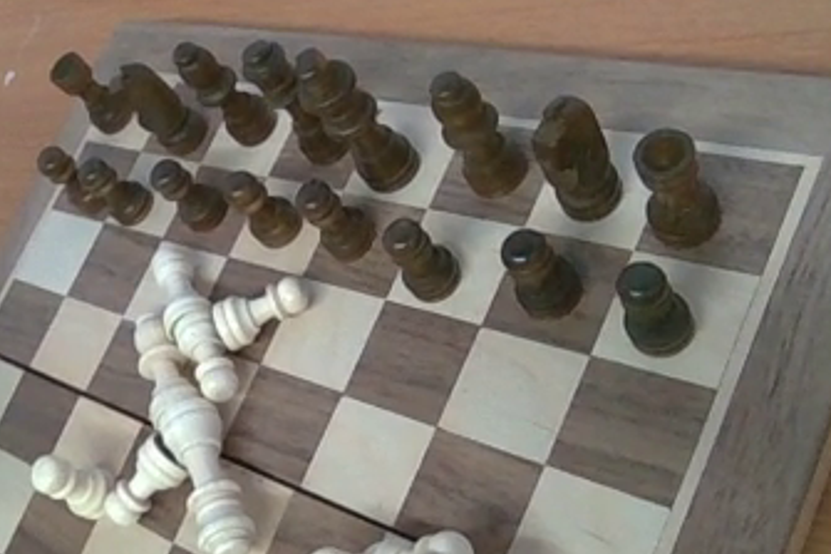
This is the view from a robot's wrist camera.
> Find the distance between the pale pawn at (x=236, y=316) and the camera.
approximately 28.3 cm
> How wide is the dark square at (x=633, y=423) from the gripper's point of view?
approximately 2.9 cm
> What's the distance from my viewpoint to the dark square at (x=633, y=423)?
approximately 22.7 cm
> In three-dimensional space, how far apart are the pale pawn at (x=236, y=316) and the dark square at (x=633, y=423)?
approximately 11.3 cm
